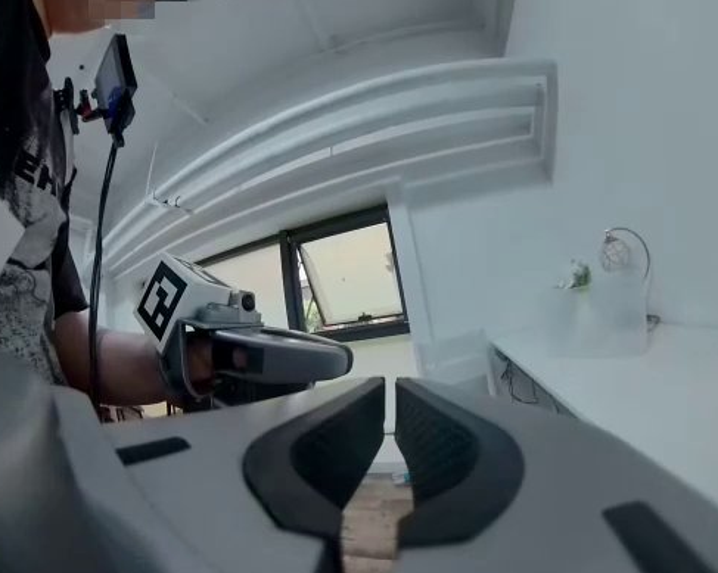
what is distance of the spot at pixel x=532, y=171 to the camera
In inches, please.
39.2 inches

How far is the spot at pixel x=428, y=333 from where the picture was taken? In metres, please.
1.164 metres

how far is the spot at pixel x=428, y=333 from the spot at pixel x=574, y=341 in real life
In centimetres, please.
70.9 centimetres

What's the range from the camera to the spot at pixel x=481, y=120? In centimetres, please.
99.1 centimetres

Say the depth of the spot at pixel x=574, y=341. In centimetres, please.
55.6 centimetres

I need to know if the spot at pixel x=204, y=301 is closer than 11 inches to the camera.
yes

